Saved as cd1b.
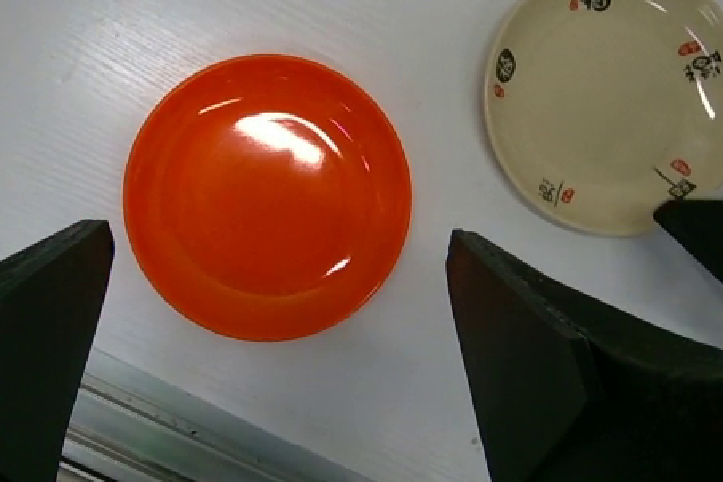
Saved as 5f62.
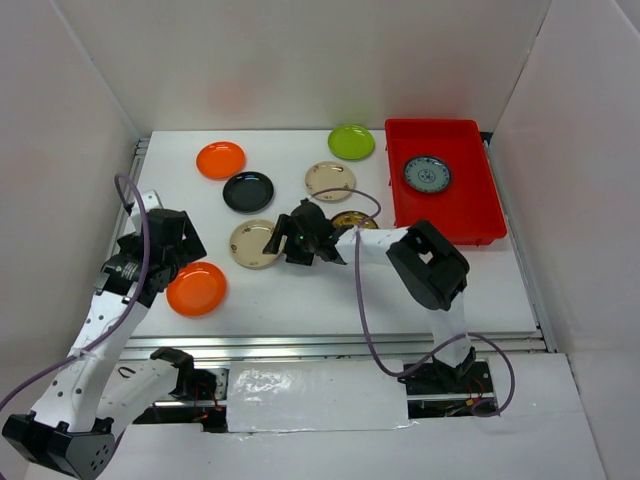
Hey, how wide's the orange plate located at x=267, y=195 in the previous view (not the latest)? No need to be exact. 0.15 meters
